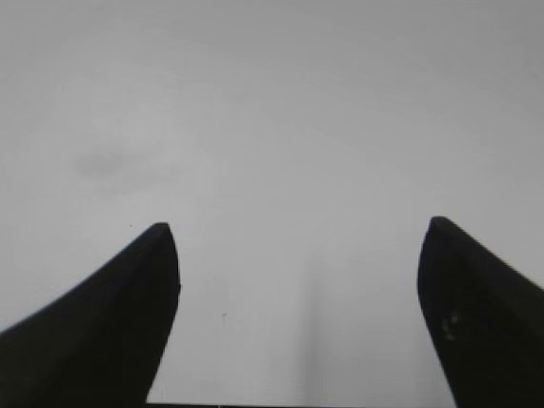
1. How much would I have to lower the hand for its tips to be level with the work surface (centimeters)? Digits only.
17.1
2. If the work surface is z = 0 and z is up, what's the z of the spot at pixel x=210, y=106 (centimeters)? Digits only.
0.0
